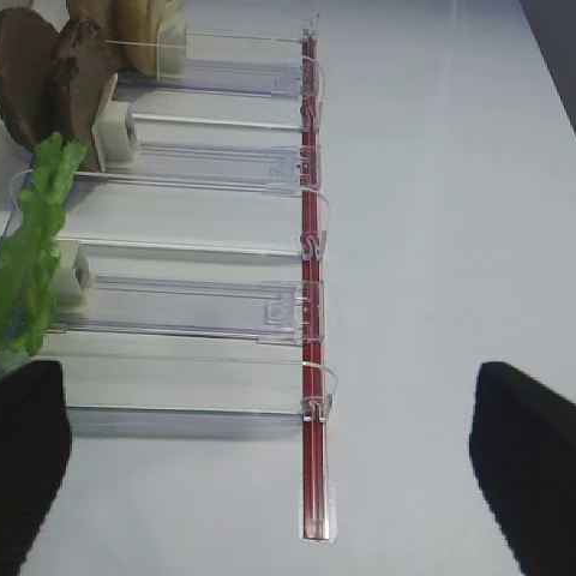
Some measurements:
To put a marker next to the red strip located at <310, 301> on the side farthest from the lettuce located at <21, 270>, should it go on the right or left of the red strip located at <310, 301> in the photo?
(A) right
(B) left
A
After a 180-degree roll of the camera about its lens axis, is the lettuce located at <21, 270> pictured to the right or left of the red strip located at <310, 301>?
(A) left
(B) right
B
